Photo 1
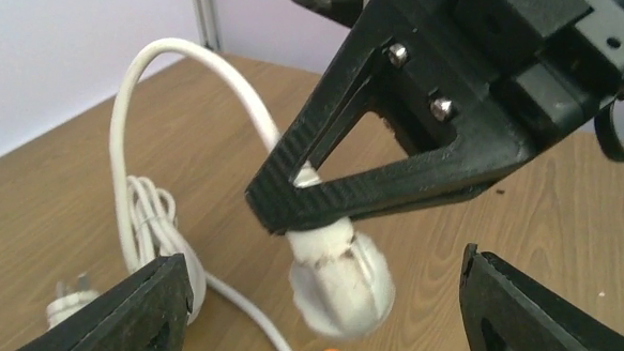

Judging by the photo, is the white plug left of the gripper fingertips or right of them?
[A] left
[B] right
A
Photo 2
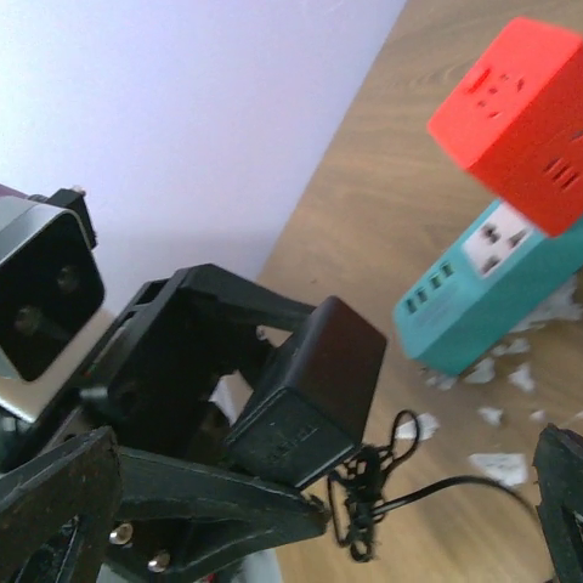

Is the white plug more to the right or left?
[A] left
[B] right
B
